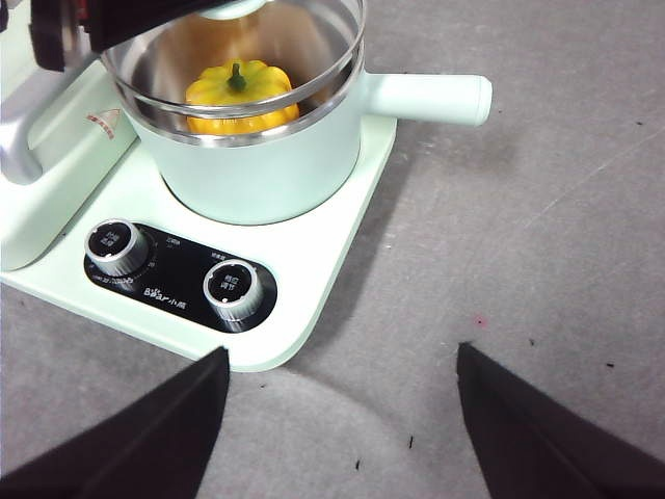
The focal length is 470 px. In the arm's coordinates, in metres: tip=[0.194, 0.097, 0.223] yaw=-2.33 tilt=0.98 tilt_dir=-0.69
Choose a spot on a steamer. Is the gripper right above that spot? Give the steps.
Steamer: pixel (259, 171)
Where the gripper would land: (369, 483)
Error right in the picture: about -0.058 m
Error up in the picture: about 0.150 m
Picture right, in the arm's axes = (cos(yaw), sin(yaw)) = (cos(-2.33), sin(-2.33)) = (-0.688, -0.725)
Picture up, in the arm's axes = (-sin(yaw), cos(yaw)) = (0.725, -0.688)
Move = error right * picture right + error up * picture up = -0.058 * (-0.688, -0.725) + 0.150 * (0.725, -0.688) = (0.149, -0.061) m
New position = tip + move = (0.194, 0.097) + (0.149, -0.061) = (0.343, 0.036) m
Length of the move = sqrt(0.149^2 + (-0.061)^2) = 0.161 m
Lined up (within 0.02 m)? 0.161 >= 0.02, so no
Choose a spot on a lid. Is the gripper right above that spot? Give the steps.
Lid: pixel (329, 80)
Where the gripper would land: (369, 483)
Error right in the picture: about -0.014 m
Error up in the picture: about 0.184 m
Picture right, in the arm's axes = (cos(yaw), sin(yaw)) = (cos(-2.33), sin(-2.33)) = (-0.688, -0.725)
Picture up, in the arm's axes = (-sin(yaw), cos(yaw)) = (0.725, -0.688)
Move = error right * picture right + error up * picture up = -0.014 * (-0.688, -0.725) + 0.184 * (0.725, -0.688) = (0.143, -0.116) m
New position = tip + move = (0.194, 0.097) + (0.143, -0.116) = (0.337, -0.019) m
Length of the move = sqrt(0.143^2 + (-0.116)^2) = 0.184 m
Lined up (within 0.02 m)? 0.184 >= 0.02, so no
